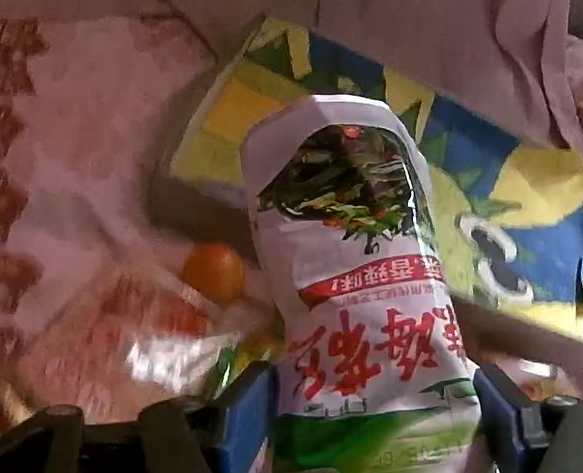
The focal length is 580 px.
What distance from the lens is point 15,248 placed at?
0.260 metres

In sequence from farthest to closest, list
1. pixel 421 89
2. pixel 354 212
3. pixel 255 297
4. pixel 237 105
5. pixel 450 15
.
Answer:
1. pixel 450 15
2. pixel 421 89
3. pixel 237 105
4. pixel 255 297
5. pixel 354 212

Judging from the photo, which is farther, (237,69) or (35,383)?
(237,69)

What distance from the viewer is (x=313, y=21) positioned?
0.583 metres

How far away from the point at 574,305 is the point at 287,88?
0.950 feet

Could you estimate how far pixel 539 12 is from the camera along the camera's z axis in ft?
1.873

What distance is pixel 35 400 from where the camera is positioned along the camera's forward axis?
21.5 cm

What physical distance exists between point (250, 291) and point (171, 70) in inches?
7.50

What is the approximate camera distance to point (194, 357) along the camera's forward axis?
10.10 inches

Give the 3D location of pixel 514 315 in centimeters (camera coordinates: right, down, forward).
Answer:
(13.1, 4.7, 31.8)

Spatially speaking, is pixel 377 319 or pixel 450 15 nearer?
pixel 377 319

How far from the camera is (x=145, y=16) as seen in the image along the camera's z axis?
0.434 meters

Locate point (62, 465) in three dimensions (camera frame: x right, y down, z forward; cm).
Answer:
(-3.6, 3.4, 7.7)

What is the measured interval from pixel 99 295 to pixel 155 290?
28 mm

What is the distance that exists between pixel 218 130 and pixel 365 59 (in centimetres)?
17.5

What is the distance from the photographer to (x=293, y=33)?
480 mm

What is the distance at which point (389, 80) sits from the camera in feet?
1.626

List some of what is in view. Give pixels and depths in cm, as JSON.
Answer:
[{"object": "white-and-green pouch", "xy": [371, 289], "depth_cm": 13.8}, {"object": "cartoon-printed box", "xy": [533, 204], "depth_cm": 49.0}, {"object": "orange", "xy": [213, 271], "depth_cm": 28.1}]
